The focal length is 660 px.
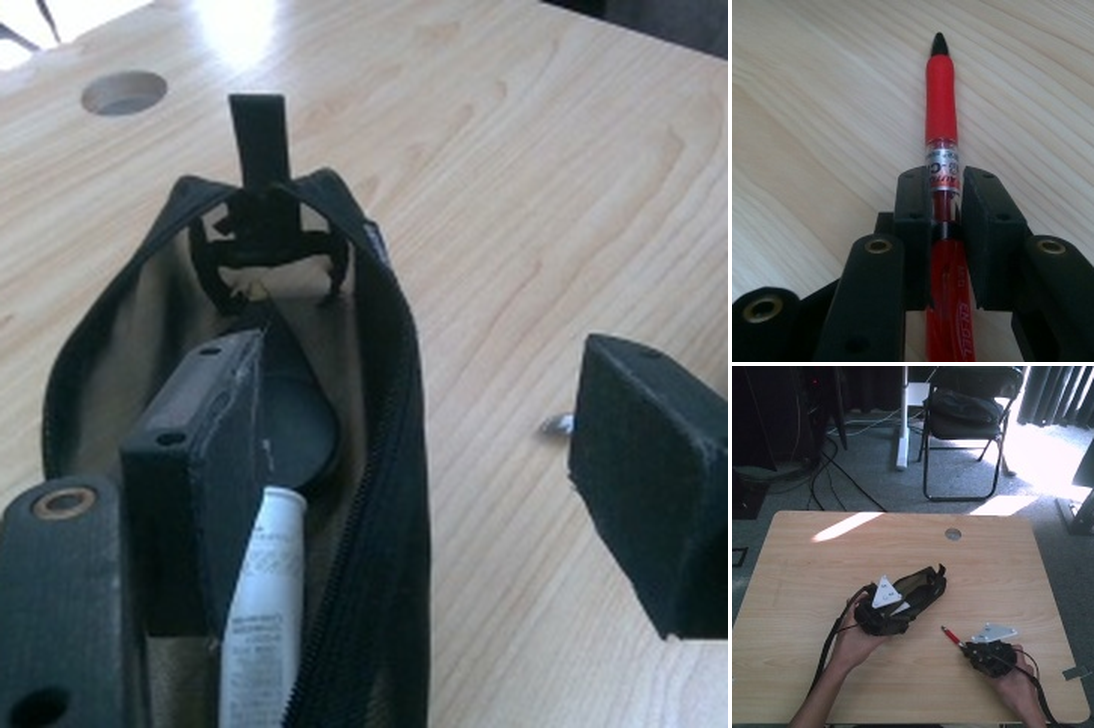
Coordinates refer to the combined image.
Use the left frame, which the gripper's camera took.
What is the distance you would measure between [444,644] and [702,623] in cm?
12.6

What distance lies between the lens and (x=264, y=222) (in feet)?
0.795

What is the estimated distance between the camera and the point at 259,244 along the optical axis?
0.816 feet

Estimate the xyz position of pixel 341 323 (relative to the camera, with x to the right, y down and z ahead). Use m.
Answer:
(-0.009, -0.016, 0.263)

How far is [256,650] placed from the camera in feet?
0.563

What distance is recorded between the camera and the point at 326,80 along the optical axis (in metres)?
0.386

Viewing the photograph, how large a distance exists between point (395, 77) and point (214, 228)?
7.84 inches

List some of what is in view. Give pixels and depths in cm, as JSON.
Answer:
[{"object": "white tube", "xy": [264, 605], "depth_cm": 17.8}]

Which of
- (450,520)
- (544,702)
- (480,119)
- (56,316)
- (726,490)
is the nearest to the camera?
(726,490)

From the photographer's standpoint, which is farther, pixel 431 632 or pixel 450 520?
pixel 450 520

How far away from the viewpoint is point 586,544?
0.209 meters

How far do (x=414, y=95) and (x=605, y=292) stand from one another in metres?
0.174

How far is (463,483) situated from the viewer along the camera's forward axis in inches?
8.75

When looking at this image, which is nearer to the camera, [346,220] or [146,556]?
[146,556]

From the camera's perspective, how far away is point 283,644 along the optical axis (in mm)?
175

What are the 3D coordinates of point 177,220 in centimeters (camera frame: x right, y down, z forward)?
(-5.6, -4.3, 19.7)

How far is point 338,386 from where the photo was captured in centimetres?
24.4

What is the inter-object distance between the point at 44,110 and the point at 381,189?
0.672 ft
